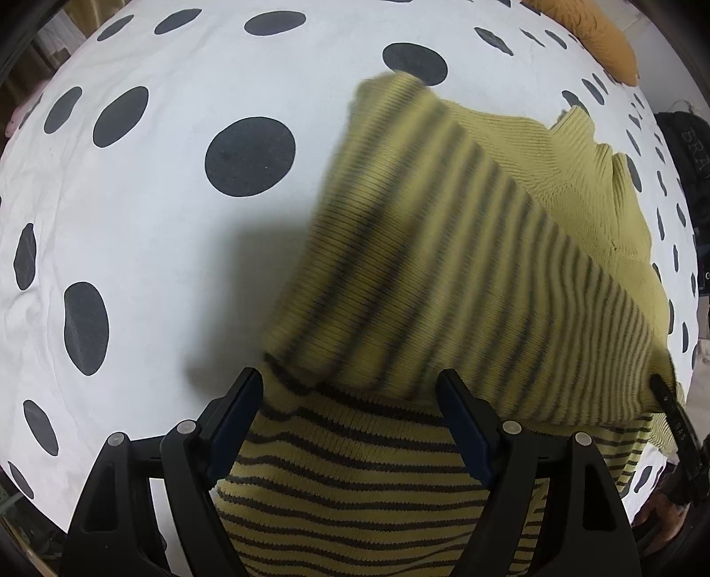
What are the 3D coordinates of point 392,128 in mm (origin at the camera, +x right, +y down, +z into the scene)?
(25, -99, 140)

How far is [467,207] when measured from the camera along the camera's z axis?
0.482 ft

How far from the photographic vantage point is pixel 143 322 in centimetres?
14.5

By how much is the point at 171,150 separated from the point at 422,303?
0.652ft

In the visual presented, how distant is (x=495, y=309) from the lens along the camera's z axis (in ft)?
0.455

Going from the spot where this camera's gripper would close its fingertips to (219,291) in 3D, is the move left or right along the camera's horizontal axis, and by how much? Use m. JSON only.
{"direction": "left", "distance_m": 0.078}

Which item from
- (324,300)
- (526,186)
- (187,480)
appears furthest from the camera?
(526,186)

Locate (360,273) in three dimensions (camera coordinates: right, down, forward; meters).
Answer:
(0.005, -0.011, 0.130)

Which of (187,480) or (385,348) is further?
(385,348)

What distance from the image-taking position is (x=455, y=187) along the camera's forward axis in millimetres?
147

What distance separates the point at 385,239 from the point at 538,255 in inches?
4.62

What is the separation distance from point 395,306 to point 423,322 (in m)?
0.016

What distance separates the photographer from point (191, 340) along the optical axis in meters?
0.149

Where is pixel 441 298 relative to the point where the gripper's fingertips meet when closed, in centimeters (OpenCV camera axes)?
(4.7, -3.4, 0.4)

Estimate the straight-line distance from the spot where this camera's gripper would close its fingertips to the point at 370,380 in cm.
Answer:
1.2

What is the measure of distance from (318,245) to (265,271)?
1.72 inches

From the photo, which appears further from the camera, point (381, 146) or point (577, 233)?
point (577, 233)

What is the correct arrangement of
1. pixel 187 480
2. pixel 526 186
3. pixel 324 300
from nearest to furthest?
pixel 187 480 < pixel 324 300 < pixel 526 186

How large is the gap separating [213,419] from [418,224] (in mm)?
127

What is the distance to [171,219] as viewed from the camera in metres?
0.148

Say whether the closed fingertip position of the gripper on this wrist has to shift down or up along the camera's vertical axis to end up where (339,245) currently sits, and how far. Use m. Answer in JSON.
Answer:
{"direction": "up", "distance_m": 0.059}

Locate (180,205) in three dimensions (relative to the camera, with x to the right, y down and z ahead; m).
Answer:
(-0.111, -0.059, 0.149)

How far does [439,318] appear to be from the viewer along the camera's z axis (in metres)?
0.133

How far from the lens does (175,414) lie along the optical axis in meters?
0.146

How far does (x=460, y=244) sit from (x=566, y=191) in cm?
15.7

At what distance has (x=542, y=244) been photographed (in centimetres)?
16.2
